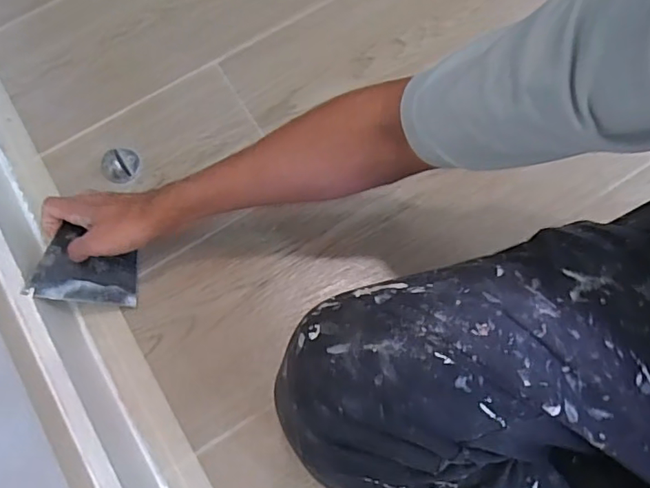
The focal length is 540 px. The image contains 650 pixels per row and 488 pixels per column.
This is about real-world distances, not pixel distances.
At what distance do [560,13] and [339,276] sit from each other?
375mm

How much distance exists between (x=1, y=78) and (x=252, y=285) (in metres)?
0.398

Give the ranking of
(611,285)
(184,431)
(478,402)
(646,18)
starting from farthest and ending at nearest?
1. (184,431)
2. (611,285)
3. (478,402)
4. (646,18)

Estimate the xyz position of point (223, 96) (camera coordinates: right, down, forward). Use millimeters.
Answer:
(-124, -180, 652)

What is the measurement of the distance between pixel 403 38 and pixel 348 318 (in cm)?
44.5

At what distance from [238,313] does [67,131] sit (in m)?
0.302

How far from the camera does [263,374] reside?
56.7cm

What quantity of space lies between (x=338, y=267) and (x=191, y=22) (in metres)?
0.370

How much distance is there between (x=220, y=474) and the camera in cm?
54.1

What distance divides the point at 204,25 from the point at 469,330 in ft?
1.728

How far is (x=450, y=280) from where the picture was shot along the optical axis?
39.5 cm

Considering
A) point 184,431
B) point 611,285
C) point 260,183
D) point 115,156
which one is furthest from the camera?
point 115,156

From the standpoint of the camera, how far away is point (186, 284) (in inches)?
23.41

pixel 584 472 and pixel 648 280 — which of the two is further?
pixel 584 472

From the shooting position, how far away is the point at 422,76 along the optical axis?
378 mm

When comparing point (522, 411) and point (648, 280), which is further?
point (648, 280)

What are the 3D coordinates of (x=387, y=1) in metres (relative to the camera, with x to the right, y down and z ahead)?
(0.080, -0.311, 0.691)

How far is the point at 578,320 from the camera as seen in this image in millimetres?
399

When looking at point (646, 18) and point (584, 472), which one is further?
point (584, 472)

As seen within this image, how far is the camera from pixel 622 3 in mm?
233

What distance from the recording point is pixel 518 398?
37.2cm

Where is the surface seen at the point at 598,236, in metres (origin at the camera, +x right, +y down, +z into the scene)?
(0.227, -0.006, 0.451)

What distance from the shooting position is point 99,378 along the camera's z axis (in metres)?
0.560
